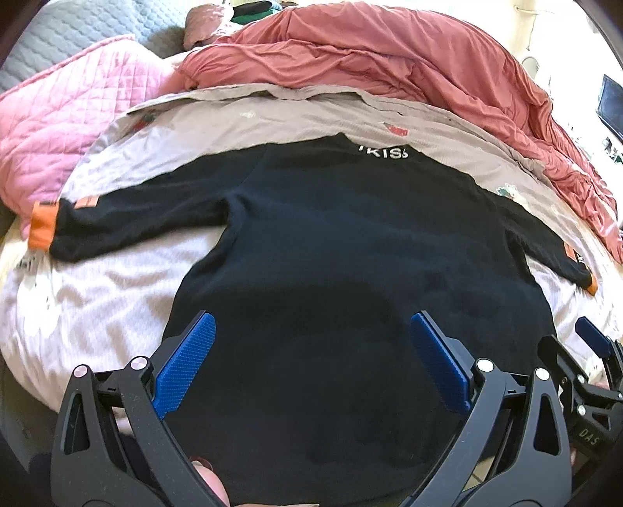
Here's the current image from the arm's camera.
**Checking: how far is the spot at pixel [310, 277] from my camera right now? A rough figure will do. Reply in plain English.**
The spot at pixel [310, 277] sits about 20 centimetres away.

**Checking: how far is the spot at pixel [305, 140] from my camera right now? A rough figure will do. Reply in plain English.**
The spot at pixel [305, 140] sits about 37 centimetres away.

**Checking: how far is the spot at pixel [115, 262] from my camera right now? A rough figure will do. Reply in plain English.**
The spot at pixel [115, 262] sits about 20 centimetres away.

